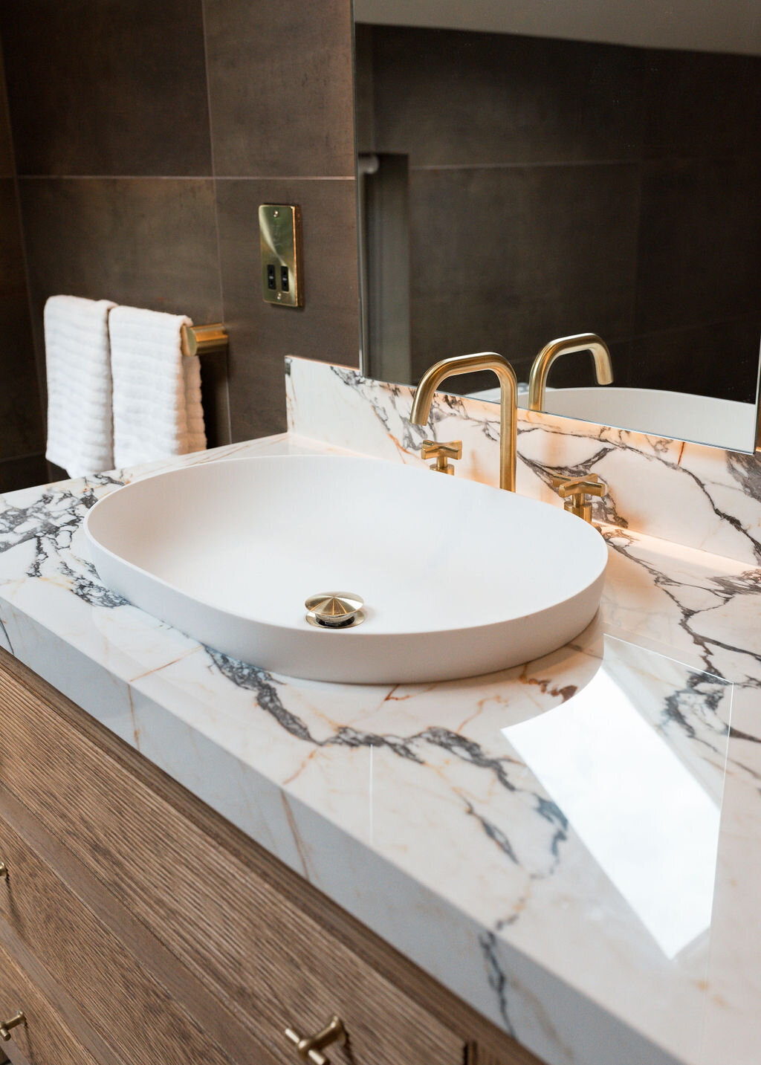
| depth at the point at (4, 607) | 160 centimeters |
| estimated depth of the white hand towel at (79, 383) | 254 centimeters |
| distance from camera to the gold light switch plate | 214 centimeters |
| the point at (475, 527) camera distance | 173 centimeters |
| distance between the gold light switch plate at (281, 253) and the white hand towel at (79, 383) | 58 centimeters |
